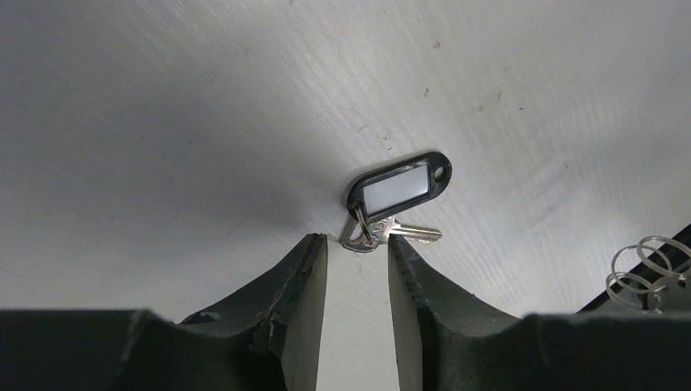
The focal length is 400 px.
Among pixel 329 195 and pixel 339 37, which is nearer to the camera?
pixel 339 37

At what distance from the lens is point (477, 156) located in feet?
0.563

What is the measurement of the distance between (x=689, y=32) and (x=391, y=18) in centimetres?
15.9

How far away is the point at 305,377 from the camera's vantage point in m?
0.096

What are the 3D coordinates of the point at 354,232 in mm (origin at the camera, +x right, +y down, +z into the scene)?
(4, 16, 170)

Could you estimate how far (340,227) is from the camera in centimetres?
16.5

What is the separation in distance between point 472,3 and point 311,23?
57 mm

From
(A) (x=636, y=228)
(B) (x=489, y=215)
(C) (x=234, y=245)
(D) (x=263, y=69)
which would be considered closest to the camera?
(D) (x=263, y=69)

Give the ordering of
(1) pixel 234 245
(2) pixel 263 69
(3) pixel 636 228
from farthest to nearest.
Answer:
1. (3) pixel 636 228
2. (1) pixel 234 245
3. (2) pixel 263 69

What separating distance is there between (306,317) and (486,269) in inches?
6.31

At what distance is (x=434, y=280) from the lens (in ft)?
0.312

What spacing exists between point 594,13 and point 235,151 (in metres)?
0.149

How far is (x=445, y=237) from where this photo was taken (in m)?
0.195

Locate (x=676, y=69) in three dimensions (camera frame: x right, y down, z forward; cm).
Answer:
(16.6, -6.3, 18.9)

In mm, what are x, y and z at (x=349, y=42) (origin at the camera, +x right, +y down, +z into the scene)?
(1, -48, 124)

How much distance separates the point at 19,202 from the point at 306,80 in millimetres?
91

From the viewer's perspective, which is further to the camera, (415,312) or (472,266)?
(472,266)

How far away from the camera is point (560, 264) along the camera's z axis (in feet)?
0.831

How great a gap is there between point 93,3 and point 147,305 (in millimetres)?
105

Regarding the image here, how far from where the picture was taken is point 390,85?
0.451 feet

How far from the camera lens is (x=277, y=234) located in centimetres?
15.6

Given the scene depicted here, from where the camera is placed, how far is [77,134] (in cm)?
11.1

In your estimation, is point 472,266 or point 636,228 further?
point 636,228
